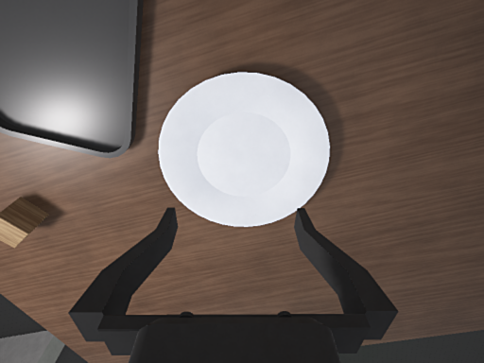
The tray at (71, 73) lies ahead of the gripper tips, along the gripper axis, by 0.176 metres.
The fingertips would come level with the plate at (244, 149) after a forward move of 0.171 metres.
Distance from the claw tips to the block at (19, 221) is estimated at 0.355 metres.
